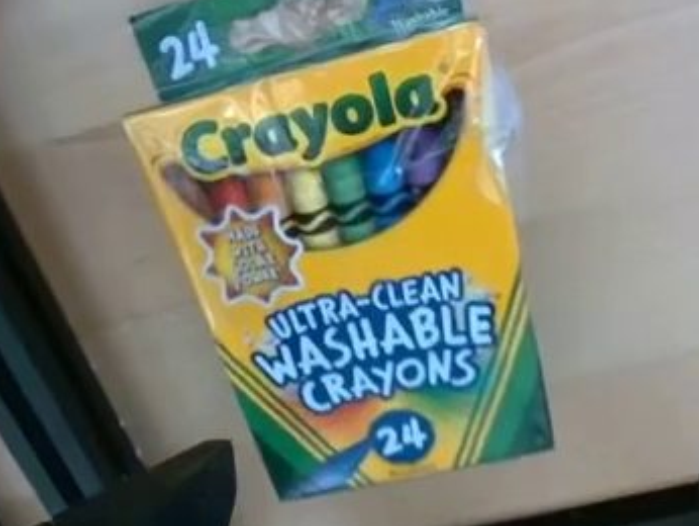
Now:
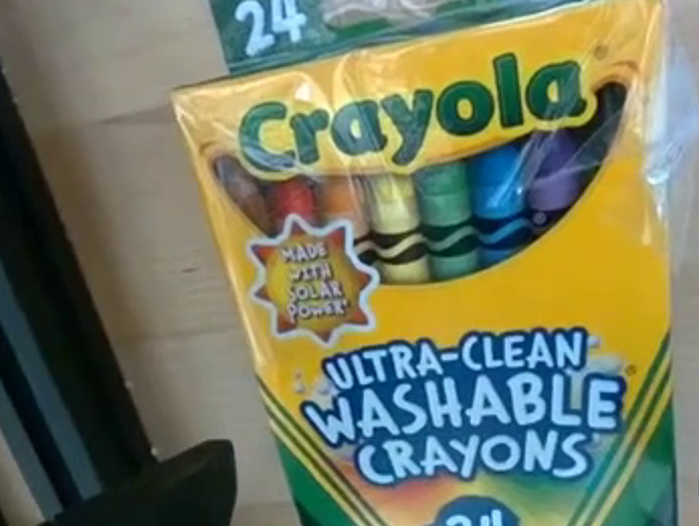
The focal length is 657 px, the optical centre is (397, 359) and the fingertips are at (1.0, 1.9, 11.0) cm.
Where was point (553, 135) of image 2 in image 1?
[418, 129]
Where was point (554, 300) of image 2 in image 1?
[434, 250]
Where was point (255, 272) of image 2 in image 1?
[205, 253]
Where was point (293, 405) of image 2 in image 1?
[246, 356]
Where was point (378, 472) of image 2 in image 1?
[319, 402]
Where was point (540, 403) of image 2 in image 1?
[435, 329]
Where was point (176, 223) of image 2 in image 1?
[125, 224]
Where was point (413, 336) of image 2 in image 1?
[334, 289]
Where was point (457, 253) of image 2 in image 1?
[359, 222]
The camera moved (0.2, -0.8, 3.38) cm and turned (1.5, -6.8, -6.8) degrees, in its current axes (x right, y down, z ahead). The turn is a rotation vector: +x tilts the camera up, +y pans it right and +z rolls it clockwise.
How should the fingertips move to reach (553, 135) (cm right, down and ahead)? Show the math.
In image 1: (418, 129)
Lens distortion: small
With the camera's turn undone = (418, 129) rotated by (-1.5, 6.8, 6.8) degrees = (522, 154)
Disparity in x = 522 - 553 = -31 px
Pixels from centre = 522 - 397 = 125 px
Depth = (focal length × move right - pixels from centre × move ahead) / disparity = (657 × 0.2 - 125 × 3.38) / (-31) = (131.4 - 422.5) / (-31) = -291.1 / (-31) = 9.4 cm
Right of the camera = (x - centre x) × depth / focal length = (553 - 397) × 9.4 / 657 = 2.2 cm
Down from the camera = (y - centre y) × depth / focal length = (135 - 359) × 9.4 / 657 = -3.2 cm
From the fingertips = (right, down, depth) - fingertips = (2.2, -3.2, 9.4) - (1.0, 1.9, 11.0) = (1.2, -5.1, -1.6) cm
Would the fingertips close on that exact spot? no
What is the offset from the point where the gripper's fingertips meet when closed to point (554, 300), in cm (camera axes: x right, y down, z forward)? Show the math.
In image 1: (434, 250)
Lens distortion: small, but there's too little parallax to triangulate reliably
Depth ≈ 10.1 cm
Right of the camera = (x - centre x) × depth / focal length = (554 - 397) × 10.1 / 657 = 2.4 cm
Down from the camera = (y - centre y) × depth / focal length = (300 - 359) × 10.1 / 657 = -0.9 cm
From the fingertips = (right, down, depth) - fingertips = (2.4, -0.9, 10.1) - (1.0, 1.9, 11.0) = (1.4, -2.8, -0.9) cm
Would the fingertips close on that exact spot? no
